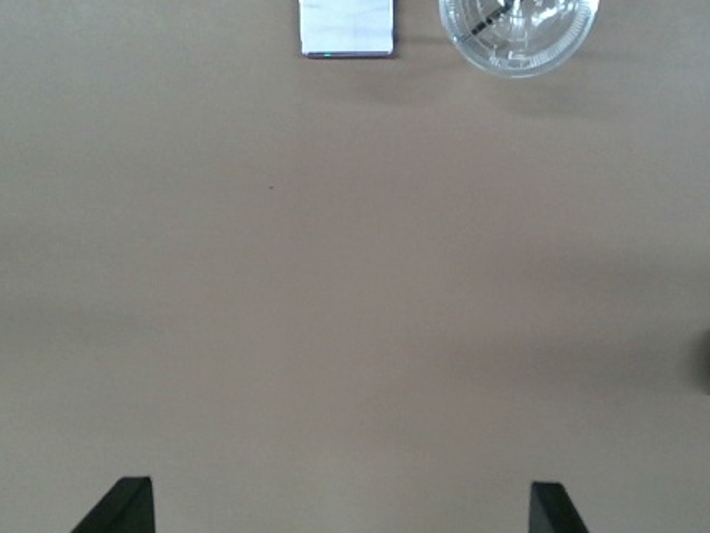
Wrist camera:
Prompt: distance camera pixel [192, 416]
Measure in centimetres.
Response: 63.0 centimeters

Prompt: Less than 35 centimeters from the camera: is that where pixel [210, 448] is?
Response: no

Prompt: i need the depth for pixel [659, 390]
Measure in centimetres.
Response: 60.0 centimeters

